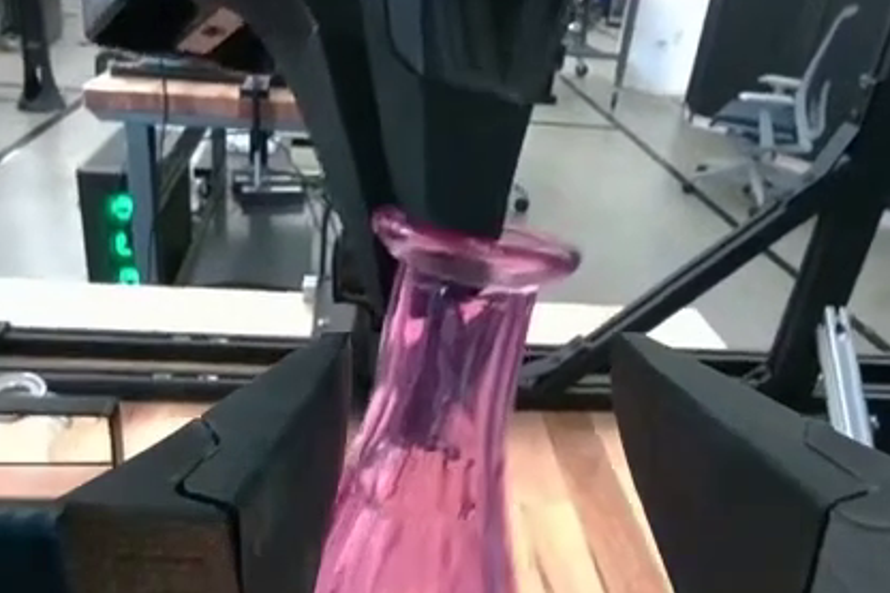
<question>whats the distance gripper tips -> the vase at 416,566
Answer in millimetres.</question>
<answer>34 mm</answer>
